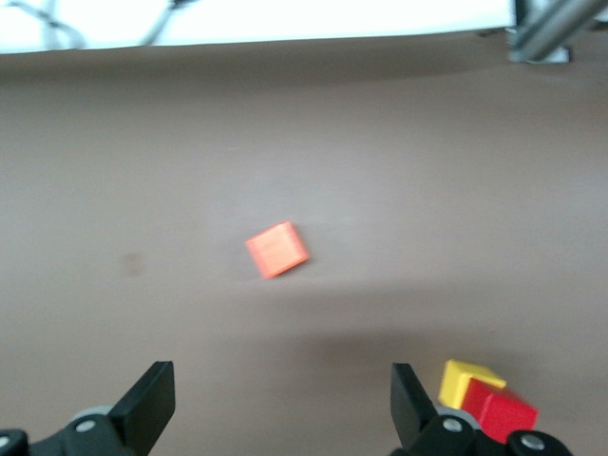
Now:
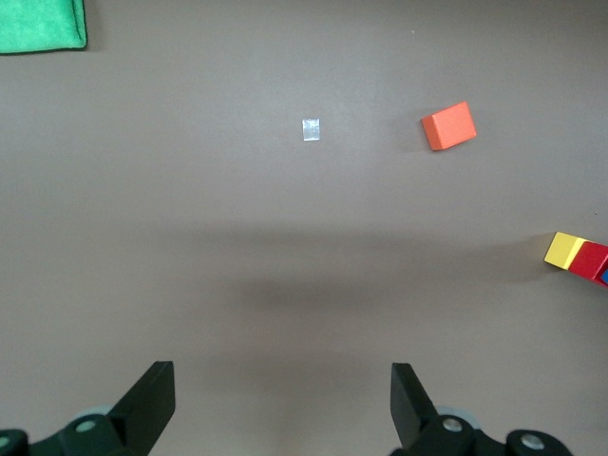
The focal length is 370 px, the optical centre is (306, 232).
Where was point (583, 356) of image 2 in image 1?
out of view
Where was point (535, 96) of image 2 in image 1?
[387, 201]
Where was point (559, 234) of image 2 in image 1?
[451, 363]
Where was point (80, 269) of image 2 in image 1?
out of view
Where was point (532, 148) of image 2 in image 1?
[396, 261]
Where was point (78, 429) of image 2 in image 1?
on the gripper
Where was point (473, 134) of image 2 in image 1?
[305, 257]
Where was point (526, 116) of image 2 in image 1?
[382, 224]
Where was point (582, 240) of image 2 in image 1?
[469, 377]
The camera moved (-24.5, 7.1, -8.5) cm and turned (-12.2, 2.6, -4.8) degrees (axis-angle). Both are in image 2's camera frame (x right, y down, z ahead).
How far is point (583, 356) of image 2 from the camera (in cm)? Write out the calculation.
In image 1: out of view, so can't triangulate
Estimated depth: about 60.5 cm
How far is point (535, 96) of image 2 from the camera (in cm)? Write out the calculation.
In image 1: (387, 201)
Lens distortion: small
Without the rotation = (387, 201) rotated by (12.2, -2.6, 4.8) degrees = (378, 126)
Shift in x = 378 - 535 = -157 px
Pixels from centre = 378 - 306 = 72 px
Depth = (focal length * move right - pixels from centre * move ahead) / shift = (370 * (-24.5) - 72 * (-8.5)) / (-157) = (-9065 - (-612)) / (-157) = -8453 / (-157) = 53.8 cm
